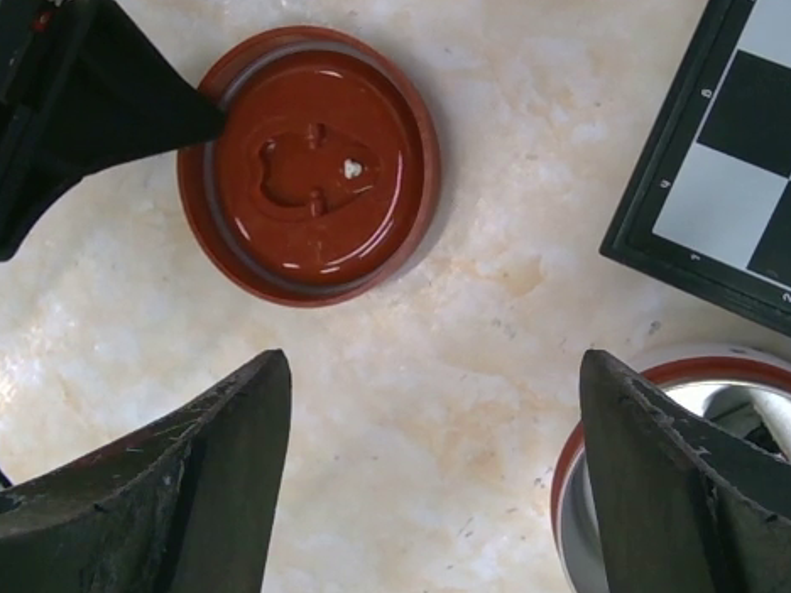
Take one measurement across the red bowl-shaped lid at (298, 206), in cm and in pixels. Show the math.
Actual size ≈ 11.6 cm
Endpoints: (269, 299), (352, 39)
Apparent size = √((352 - 269)² + (299 - 39)²) = 273 px
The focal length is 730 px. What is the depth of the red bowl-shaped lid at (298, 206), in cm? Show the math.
Depth = focal length × actual size / apparent size = 730 × 11.6 / 273 = 31.0 cm
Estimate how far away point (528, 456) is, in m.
0.313
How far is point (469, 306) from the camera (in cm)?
31.3
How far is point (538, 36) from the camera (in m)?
0.294
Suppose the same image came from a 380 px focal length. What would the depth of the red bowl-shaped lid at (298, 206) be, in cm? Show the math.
Depth = focal length × actual size / apparent size = 380 × 11.6 / 273 = 16.1 cm
